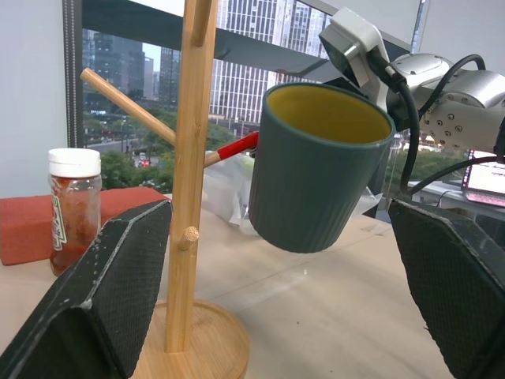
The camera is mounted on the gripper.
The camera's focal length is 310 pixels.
The real width of the mug at (328, 174) is roughly 7 cm.
The mug at (328, 174) has a depth from the camera of 18 cm.
At full length, the mug at (328, 174) measures close to 11 cm.
